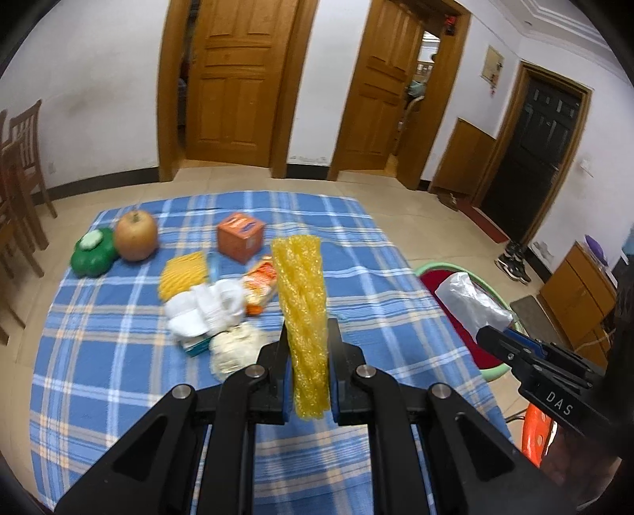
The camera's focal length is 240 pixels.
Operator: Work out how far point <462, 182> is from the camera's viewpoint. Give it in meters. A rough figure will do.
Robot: About 2.3 m
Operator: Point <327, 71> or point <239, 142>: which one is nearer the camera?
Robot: Point <327, 71>
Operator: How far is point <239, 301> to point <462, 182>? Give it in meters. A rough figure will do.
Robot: About 2.9 m
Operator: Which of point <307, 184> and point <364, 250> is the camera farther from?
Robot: Point <307, 184>
